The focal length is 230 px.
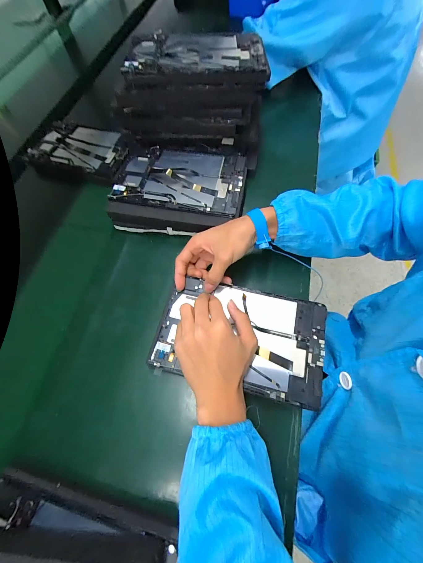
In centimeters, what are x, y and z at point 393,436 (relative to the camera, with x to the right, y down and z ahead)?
(14.8, 12.6, 18.7)

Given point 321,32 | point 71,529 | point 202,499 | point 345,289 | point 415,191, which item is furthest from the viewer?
point 345,289

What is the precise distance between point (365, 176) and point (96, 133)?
3.021 ft

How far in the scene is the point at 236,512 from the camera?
211 millimetres

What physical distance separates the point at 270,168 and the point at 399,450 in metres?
0.64

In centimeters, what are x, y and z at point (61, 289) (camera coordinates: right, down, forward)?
(-28.4, 1.6, 43.5)

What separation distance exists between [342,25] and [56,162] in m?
0.70

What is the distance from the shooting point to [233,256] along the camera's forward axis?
1.114 ft

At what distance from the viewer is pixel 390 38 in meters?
0.53

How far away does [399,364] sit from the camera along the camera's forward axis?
0.20 metres

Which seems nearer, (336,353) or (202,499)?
(202,499)

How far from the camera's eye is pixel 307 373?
32.0 centimetres

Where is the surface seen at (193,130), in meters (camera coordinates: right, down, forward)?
(-0.035, -0.293, 0.445)

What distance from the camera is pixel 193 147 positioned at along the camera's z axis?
0.48 m

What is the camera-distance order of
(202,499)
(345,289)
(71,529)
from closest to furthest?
(202,499), (71,529), (345,289)

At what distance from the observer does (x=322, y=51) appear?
54.5 cm

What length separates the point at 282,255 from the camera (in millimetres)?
416

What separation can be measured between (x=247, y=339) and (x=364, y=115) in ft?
2.49

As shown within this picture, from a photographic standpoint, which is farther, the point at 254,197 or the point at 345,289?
the point at 345,289

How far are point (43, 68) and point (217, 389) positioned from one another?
1480 millimetres

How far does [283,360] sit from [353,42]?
737 millimetres

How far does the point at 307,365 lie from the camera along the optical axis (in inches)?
12.80

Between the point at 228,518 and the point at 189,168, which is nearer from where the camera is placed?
the point at 228,518
